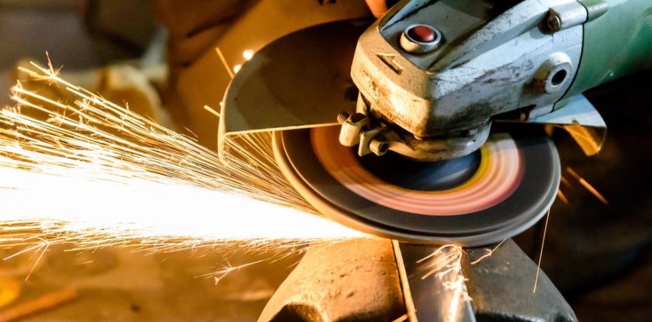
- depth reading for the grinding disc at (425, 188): 377 millimetres
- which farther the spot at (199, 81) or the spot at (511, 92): the spot at (199, 81)
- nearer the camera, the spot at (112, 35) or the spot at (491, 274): the spot at (491, 274)
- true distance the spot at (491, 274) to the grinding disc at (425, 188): 47 millimetres
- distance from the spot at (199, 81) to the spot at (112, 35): 60 millimetres
